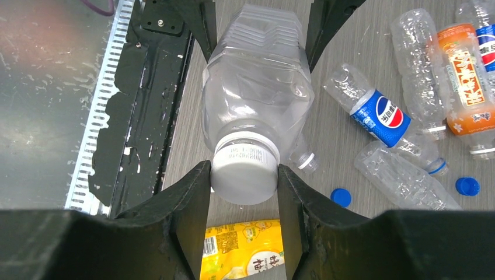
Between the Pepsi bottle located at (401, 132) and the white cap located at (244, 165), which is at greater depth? The Pepsi bottle
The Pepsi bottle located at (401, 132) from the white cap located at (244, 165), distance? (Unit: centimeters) Around 33.8 centimeters
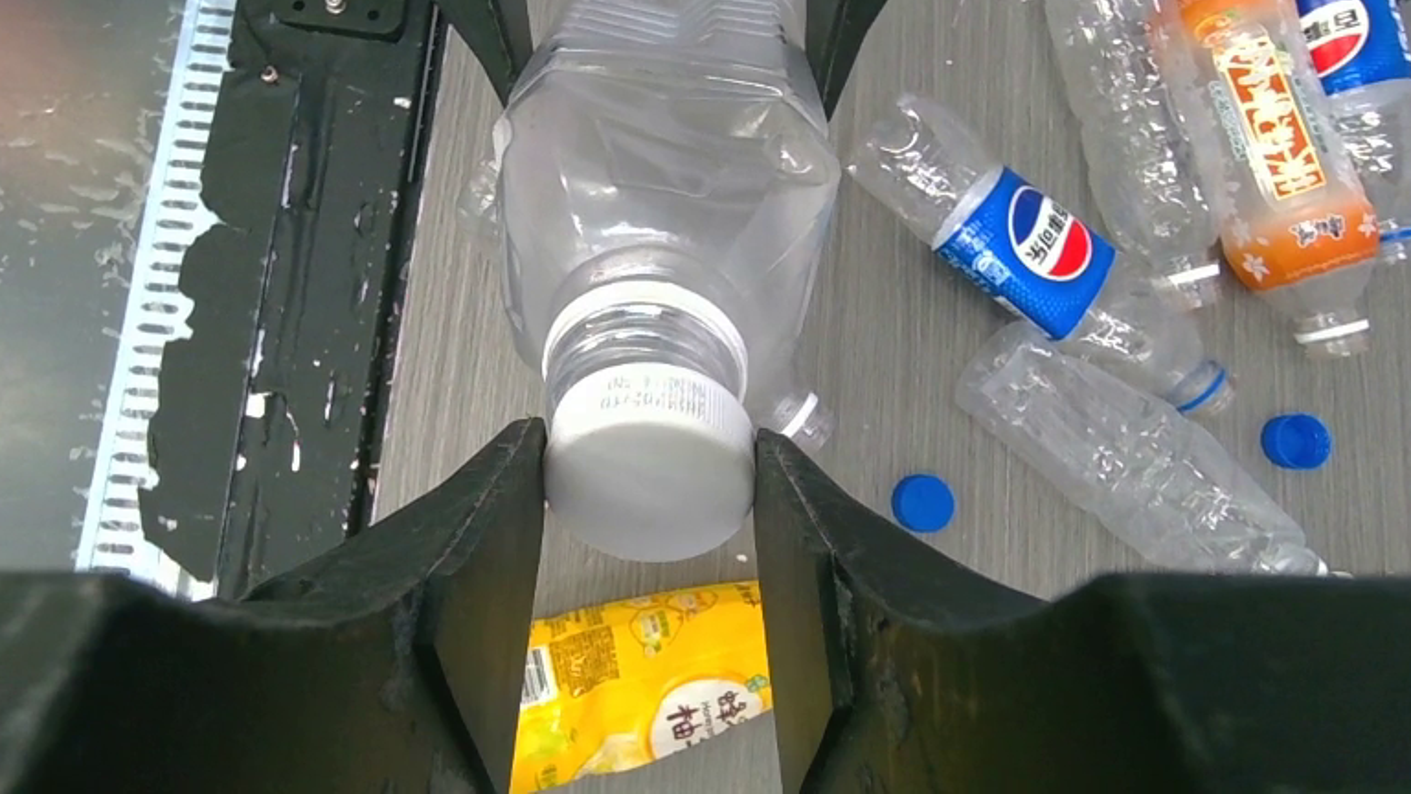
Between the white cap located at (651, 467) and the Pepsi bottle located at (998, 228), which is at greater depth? The Pepsi bottle
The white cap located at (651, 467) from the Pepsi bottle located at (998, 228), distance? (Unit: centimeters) Around 31.3 centimeters
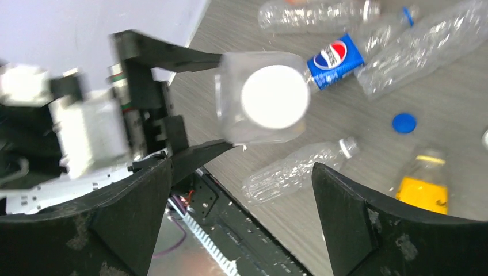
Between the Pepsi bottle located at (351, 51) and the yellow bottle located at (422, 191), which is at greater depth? The Pepsi bottle
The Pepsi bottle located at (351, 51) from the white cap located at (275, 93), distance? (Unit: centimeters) Around 28.8 centimeters
